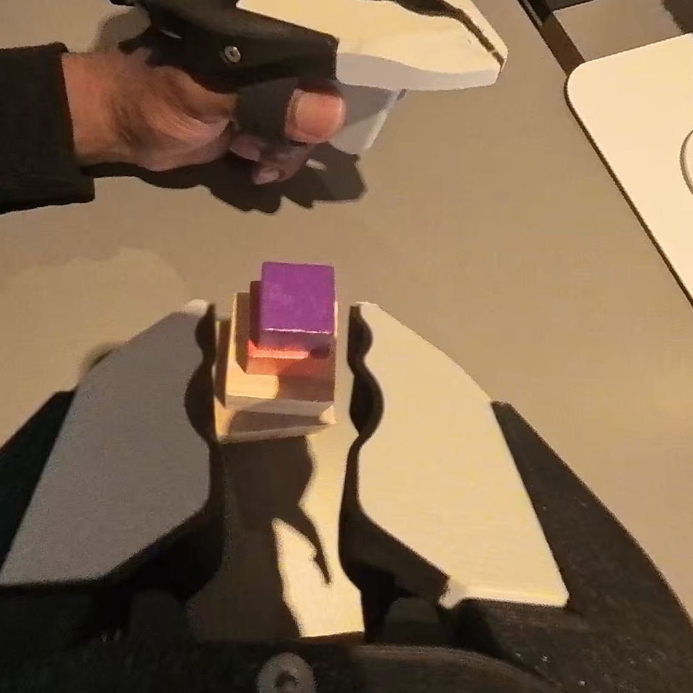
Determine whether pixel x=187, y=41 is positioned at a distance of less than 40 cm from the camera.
Yes
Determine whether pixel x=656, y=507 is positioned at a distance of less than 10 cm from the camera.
No
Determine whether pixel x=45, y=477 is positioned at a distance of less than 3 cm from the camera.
No
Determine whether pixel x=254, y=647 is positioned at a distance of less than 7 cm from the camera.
Yes
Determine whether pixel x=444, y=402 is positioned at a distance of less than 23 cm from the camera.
Yes
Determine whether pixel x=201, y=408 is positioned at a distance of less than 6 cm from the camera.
No
